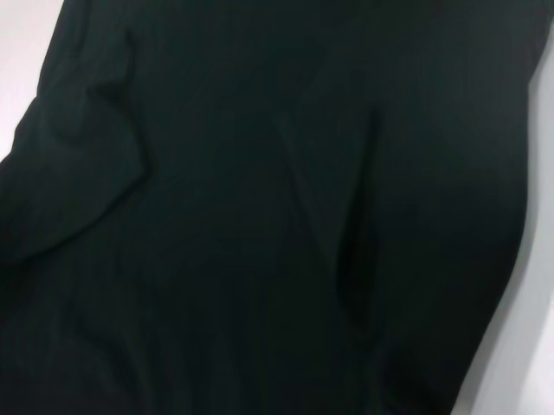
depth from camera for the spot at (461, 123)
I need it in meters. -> 0.267
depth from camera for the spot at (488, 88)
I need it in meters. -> 0.264
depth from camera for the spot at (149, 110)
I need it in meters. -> 0.410
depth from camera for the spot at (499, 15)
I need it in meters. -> 0.268
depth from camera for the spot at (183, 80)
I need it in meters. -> 0.394
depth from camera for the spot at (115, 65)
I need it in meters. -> 0.440
